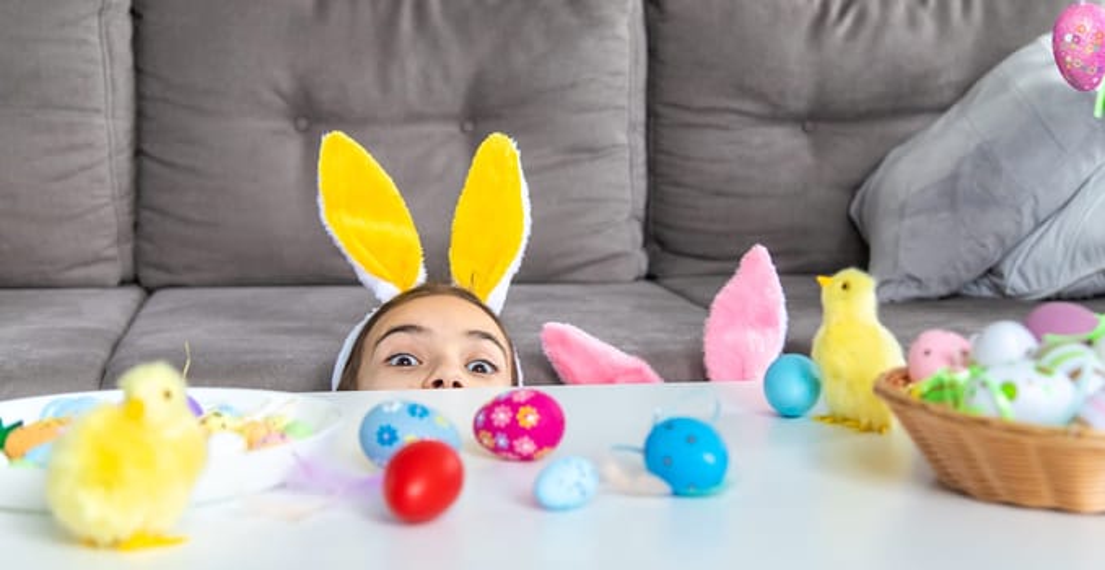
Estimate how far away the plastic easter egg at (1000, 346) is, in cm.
84.7
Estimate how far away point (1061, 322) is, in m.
0.896
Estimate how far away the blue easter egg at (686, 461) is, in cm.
85.7
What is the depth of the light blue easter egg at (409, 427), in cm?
91.6
